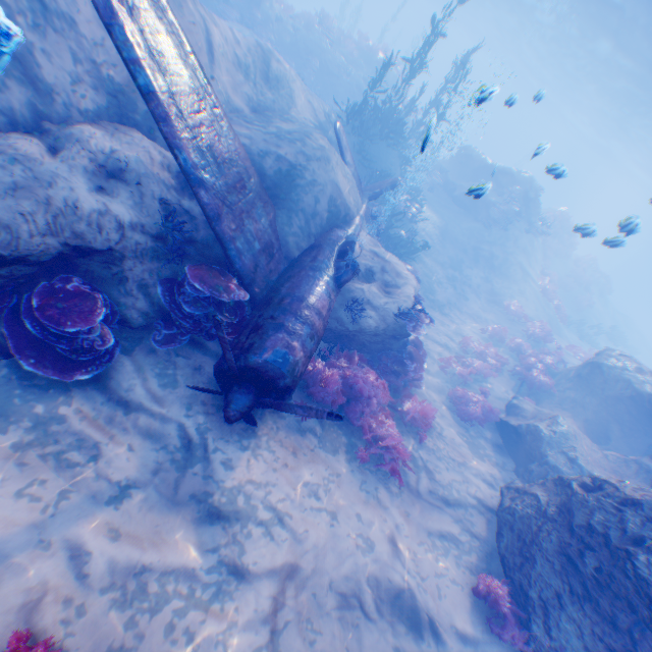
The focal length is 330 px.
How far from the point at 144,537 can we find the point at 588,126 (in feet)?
203

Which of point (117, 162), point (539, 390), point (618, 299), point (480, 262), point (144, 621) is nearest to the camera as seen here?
point (144, 621)

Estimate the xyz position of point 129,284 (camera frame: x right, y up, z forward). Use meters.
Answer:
(-3.42, 0.72, 5.69)

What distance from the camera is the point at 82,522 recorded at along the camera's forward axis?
3.95 m

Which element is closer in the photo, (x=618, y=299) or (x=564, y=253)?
(x=564, y=253)

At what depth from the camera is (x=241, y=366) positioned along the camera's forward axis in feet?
17.9

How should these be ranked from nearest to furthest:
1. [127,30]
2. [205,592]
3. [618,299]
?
[205,592] < [127,30] < [618,299]

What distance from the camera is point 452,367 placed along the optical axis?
513 inches

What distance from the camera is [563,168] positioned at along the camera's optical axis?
8.87 m

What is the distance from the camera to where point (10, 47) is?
1.30m

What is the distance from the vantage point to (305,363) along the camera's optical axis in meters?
6.07

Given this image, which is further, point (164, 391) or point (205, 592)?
point (164, 391)

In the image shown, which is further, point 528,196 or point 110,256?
point 528,196

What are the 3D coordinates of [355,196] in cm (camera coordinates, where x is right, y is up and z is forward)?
(91, 409, 1027)

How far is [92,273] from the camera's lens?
535 cm

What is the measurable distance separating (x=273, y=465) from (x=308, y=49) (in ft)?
83.4

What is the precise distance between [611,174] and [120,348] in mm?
82332

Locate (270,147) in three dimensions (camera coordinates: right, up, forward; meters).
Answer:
(-1.46, 4.72, 8.60)

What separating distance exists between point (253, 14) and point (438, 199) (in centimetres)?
1542

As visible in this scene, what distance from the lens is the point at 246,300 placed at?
7.02m

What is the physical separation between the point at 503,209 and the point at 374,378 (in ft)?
62.4

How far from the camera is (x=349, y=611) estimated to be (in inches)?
197

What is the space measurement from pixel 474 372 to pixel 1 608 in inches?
538
